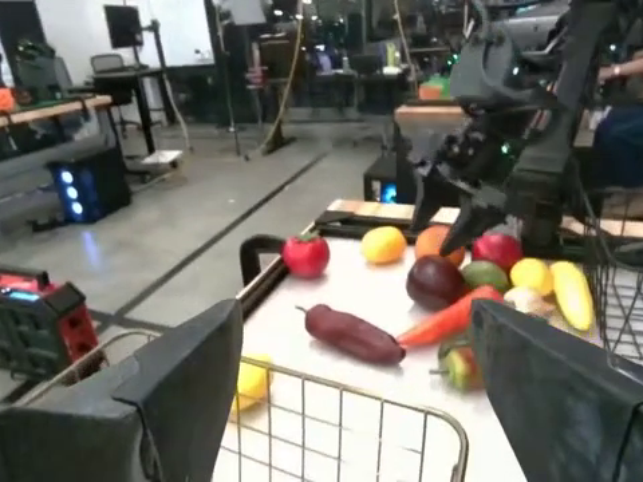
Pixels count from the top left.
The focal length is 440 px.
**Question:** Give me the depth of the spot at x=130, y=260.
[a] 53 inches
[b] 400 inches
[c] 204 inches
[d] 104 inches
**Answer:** d

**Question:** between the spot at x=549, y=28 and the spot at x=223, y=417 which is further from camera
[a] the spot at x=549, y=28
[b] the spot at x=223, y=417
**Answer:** a

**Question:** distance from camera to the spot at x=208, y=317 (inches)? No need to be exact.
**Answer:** 4 inches

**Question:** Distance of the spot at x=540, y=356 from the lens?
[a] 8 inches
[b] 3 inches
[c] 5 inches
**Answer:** b

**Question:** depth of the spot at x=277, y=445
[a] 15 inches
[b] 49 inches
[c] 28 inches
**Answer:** a

